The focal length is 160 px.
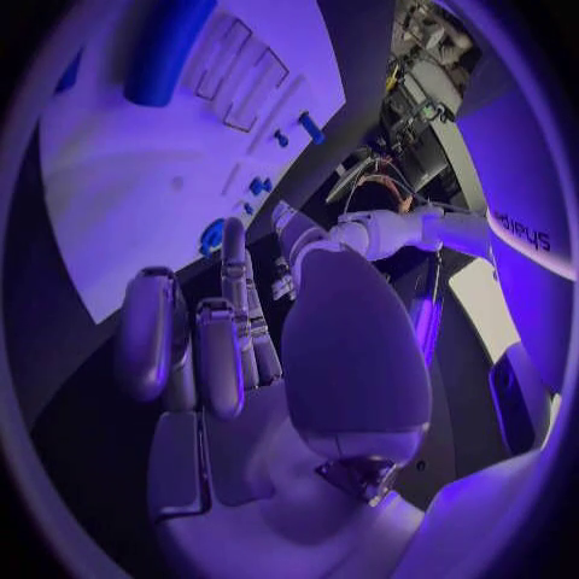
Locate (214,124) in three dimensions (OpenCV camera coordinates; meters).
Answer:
(-0.071, -0.131, 0.121)

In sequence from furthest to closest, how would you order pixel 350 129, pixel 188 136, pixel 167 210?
pixel 350 129, pixel 167 210, pixel 188 136

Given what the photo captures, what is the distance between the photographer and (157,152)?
9.7 cm

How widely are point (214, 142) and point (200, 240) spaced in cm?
17.4

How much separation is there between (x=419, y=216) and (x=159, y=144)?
0.582 m

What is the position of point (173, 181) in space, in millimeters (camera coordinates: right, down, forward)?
(-122, -94, 137)

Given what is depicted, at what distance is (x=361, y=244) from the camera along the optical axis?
14.24 inches

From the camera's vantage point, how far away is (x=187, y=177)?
0.150 metres

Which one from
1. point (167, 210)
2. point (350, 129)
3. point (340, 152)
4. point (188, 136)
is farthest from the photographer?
point (340, 152)

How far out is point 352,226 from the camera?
1.204 ft

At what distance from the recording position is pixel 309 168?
416 mm

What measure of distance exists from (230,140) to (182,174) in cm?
6.4

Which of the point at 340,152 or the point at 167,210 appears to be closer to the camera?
the point at 167,210

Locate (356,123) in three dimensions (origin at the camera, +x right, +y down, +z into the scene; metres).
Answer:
(0.201, -0.373, 0.339)

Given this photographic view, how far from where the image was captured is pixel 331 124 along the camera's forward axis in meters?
0.273

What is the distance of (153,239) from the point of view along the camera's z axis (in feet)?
0.567

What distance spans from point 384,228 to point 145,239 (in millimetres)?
482

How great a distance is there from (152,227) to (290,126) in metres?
0.222

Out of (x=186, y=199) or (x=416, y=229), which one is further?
(x=416, y=229)

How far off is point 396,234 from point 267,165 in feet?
1.155

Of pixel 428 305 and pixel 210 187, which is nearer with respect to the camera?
pixel 210 187

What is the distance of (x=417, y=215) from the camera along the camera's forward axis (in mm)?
368

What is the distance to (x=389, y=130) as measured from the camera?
414 millimetres
